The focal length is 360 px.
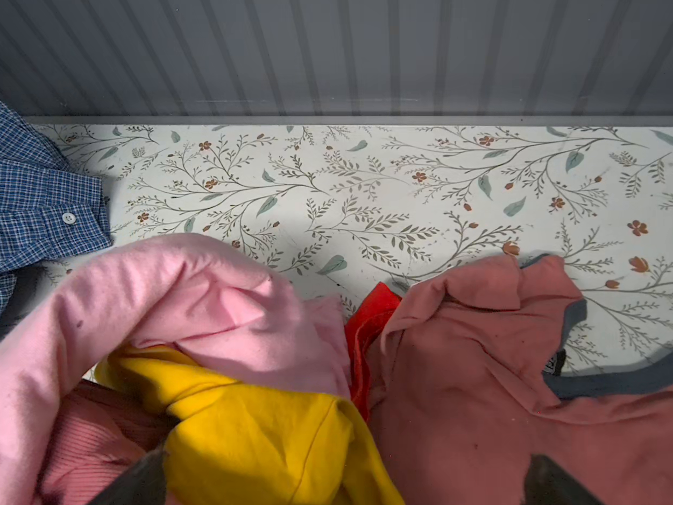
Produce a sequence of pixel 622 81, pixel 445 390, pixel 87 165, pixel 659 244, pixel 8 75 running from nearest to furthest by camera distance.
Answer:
1. pixel 445 390
2. pixel 659 244
3. pixel 622 81
4. pixel 87 165
5. pixel 8 75

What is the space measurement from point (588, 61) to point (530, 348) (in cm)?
33.3

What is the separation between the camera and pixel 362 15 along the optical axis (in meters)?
0.420

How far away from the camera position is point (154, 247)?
20.1 centimetres

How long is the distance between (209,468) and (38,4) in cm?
62.0

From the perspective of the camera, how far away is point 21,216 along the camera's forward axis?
0.407 m

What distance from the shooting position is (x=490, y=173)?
0.396 m

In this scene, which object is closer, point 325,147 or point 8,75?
point 325,147

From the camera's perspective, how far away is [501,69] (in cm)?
42.8

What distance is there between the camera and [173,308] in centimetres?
21.4

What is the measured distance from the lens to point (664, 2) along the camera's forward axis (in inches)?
13.62

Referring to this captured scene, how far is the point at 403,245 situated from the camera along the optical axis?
1.205 feet

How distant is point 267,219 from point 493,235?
242 millimetres

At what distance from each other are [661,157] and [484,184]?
179 millimetres

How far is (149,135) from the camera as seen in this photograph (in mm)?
545

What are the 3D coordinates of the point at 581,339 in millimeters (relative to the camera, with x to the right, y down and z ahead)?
(200, 67, 287)

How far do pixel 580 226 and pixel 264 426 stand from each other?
13.14 inches

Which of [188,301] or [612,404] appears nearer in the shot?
[188,301]

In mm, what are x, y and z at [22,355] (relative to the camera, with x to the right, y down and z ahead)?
(-134, 41, 157)

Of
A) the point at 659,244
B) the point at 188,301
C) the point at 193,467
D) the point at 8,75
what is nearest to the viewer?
the point at 193,467

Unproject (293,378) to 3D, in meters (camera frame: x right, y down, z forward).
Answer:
(-0.025, 0.068, 0.208)

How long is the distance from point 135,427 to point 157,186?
355 millimetres

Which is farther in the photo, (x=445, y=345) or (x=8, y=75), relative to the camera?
(x=8, y=75)
